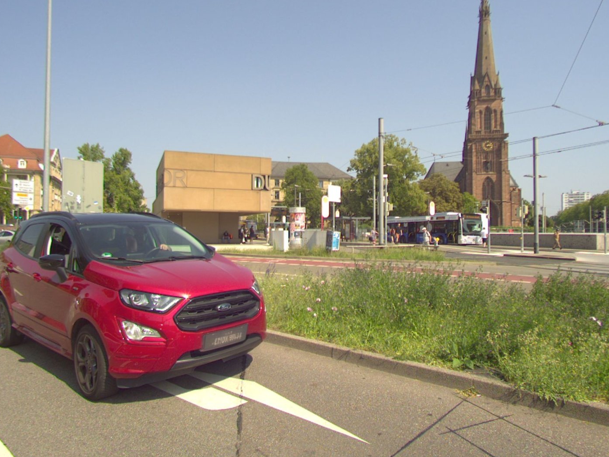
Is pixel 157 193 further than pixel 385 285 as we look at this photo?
Yes

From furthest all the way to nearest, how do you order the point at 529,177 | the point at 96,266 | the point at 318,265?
the point at 529,177, the point at 318,265, the point at 96,266

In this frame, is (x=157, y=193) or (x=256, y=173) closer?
(x=256, y=173)

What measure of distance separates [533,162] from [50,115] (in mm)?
26329

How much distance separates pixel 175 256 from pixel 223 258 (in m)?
0.51

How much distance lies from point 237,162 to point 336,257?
64.8 ft

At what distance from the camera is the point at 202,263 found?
4.23 m

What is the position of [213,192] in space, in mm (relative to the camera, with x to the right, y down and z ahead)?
(-7698, -2950, 36406)

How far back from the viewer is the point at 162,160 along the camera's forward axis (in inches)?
1419

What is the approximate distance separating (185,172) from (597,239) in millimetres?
34764

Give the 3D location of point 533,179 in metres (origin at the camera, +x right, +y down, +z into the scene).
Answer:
(14.26, -2.95, 27.12)

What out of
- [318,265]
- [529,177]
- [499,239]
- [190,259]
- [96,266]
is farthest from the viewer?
[499,239]

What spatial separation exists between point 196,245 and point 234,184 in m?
32.5

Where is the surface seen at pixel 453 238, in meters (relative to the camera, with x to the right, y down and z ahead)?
(13.13, 0.84, 38.47)

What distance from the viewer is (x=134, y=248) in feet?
17.8

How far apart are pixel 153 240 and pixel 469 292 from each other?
195 inches

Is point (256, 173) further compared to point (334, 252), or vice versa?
point (256, 173)

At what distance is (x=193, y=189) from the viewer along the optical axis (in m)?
35.9

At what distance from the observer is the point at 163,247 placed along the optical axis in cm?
540

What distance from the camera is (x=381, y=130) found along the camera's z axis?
22.8 metres

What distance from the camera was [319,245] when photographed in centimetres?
2234

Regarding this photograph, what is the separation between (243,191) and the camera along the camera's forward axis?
37.4 meters

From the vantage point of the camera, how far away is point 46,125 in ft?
44.9
